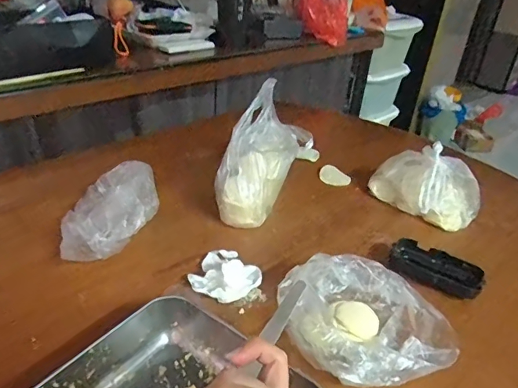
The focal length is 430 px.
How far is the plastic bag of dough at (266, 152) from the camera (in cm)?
62.7
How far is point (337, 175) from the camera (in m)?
0.74
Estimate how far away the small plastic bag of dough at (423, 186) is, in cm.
64.9
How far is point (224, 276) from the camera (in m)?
0.48
